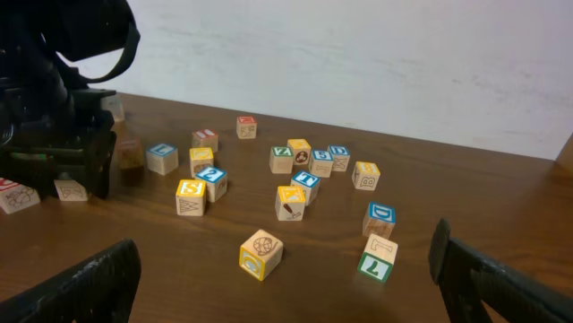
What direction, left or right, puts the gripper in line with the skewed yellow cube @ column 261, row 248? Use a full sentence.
From the hand's current position, the skewed yellow cube @ column 261, row 248 is to the left.
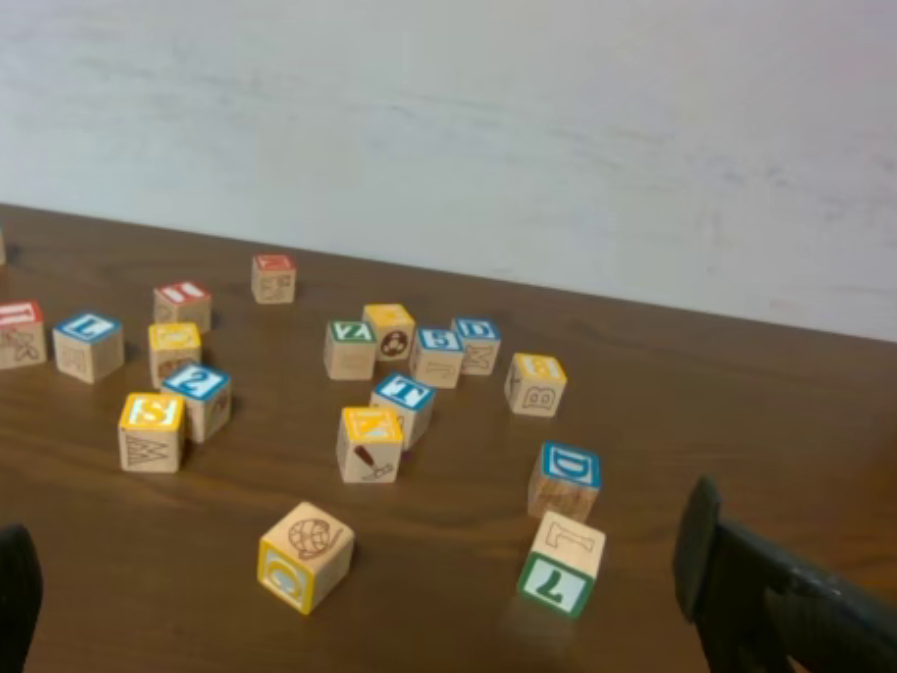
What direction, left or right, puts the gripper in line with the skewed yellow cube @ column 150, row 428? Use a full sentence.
From the hand's current position, the skewed yellow cube @ column 150, row 428 is to the left.
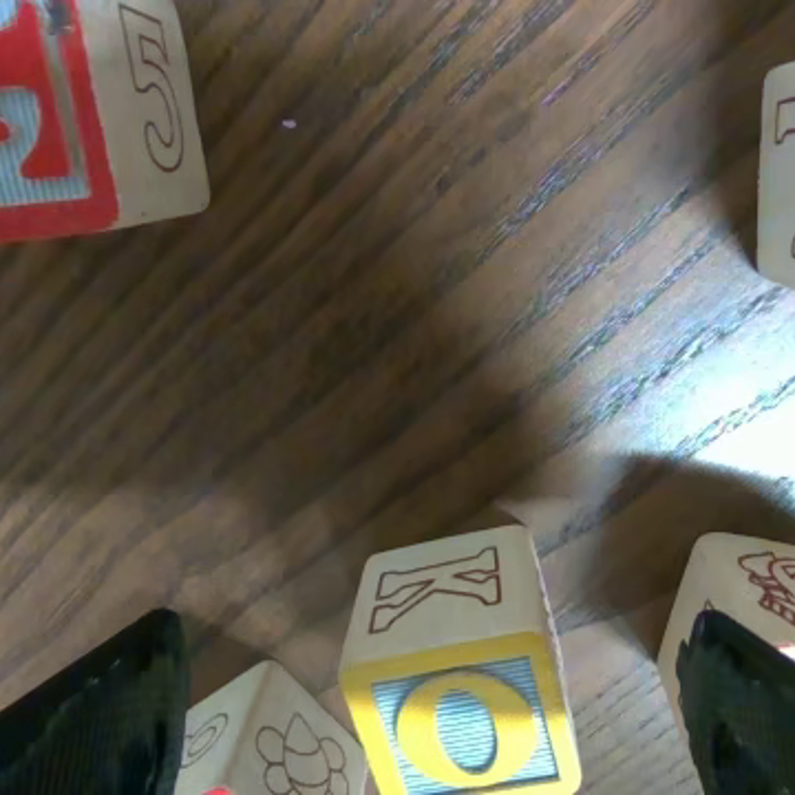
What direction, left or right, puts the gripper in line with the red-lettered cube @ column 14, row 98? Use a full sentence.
From the hand's current position, the red-lettered cube @ column 14, row 98 is to the left.
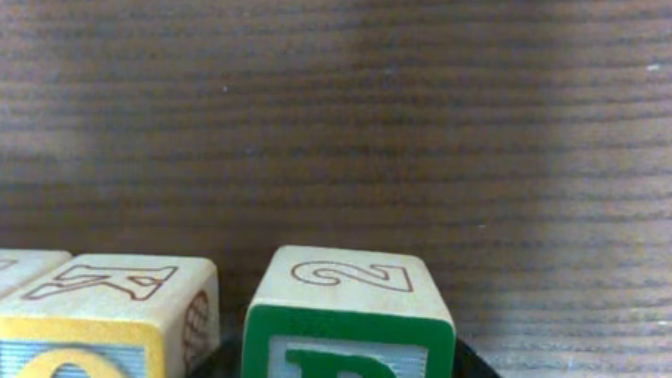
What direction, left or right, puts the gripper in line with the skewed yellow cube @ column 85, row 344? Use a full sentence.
From the hand's current position, the skewed yellow cube @ column 85, row 344 is to the left.
